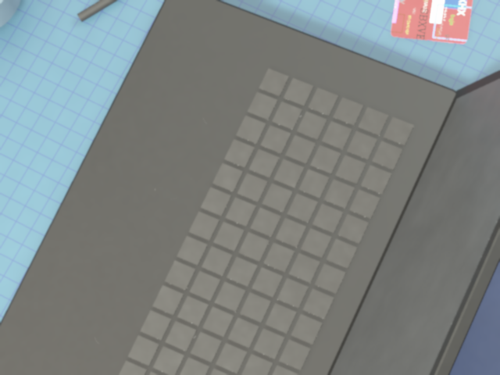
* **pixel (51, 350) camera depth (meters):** 1.23
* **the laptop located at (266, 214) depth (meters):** 1.24
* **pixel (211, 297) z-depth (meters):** 1.22
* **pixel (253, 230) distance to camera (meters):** 1.24
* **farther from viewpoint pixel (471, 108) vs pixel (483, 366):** pixel (483, 366)
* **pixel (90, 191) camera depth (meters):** 1.26
